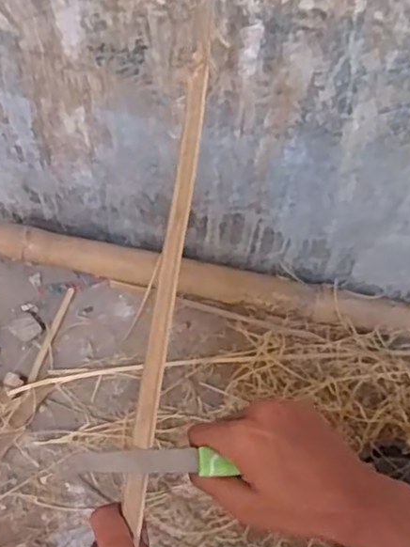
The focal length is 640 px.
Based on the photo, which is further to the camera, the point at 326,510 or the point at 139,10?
the point at 139,10

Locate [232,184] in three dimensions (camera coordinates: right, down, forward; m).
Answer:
(0.040, -0.136, 1.069)

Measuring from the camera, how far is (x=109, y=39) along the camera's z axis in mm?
900

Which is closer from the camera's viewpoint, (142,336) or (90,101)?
(90,101)

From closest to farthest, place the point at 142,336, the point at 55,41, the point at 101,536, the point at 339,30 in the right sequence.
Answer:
the point at 101,536
the point at 339,30
the point at 55,41
the point at 142,336

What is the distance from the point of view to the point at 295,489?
41.4 cm

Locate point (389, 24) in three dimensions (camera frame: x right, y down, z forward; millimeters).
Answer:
(202, -273, 808)

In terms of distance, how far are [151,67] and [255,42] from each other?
147mm

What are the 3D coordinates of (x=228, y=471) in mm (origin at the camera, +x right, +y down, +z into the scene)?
(17, 137, 429)

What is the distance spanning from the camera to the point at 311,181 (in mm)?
1021

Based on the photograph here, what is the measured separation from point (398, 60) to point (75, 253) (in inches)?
24.80

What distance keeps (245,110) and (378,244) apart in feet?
1.095

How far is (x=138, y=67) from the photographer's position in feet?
3.046

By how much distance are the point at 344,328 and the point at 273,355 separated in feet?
0.494

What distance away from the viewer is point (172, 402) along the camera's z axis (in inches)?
42.40

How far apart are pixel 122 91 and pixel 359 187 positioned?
37.6 cm

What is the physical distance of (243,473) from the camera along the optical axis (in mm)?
426

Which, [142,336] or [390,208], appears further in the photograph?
[142,336]

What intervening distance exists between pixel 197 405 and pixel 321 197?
1.276 feet

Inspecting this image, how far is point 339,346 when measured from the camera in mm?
1144

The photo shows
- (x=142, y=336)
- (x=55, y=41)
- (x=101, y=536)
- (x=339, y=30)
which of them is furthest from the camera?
(x=142, y=336)

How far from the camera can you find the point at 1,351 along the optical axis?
111.4cm

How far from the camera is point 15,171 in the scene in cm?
116.2
